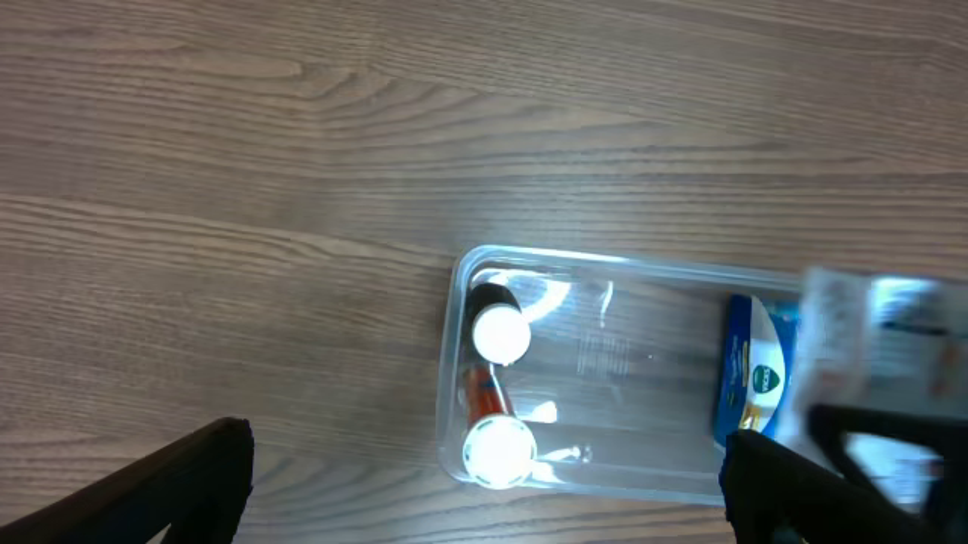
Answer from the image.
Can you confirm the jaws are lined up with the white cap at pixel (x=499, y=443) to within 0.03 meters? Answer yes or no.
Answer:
no
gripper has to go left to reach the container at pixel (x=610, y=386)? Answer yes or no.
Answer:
no
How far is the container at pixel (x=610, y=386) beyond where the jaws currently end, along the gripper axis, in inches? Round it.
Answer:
approximately 9 inches
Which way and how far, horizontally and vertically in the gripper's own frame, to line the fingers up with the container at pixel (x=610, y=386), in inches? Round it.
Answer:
4 inches to the right / 7 inches down
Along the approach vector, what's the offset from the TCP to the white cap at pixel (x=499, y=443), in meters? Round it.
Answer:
approximately 0.06 meters
